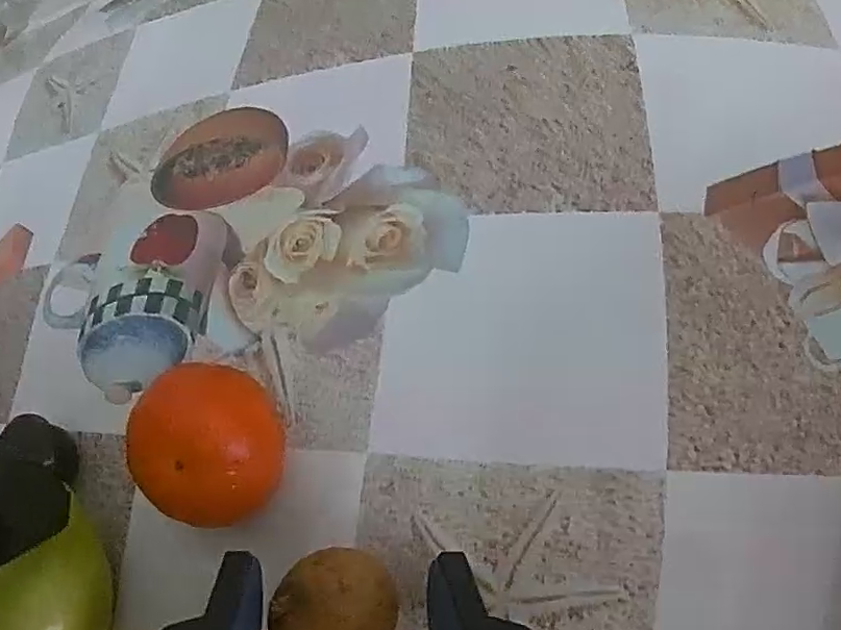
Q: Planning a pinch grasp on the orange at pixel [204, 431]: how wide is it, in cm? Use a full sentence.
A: The orange at pixel [204, 431] is roughly 4 centimetres across.
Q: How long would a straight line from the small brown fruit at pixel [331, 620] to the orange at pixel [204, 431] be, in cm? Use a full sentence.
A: The estimated distance from the orange at pixel [204, 431] to the small brown fruit at pixel [331, 620] is 5 centimetres.
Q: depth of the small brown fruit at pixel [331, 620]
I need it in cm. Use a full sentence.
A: The small brown fruit at pixel [331, 620] has a depth from the camera of 12 centimetres.
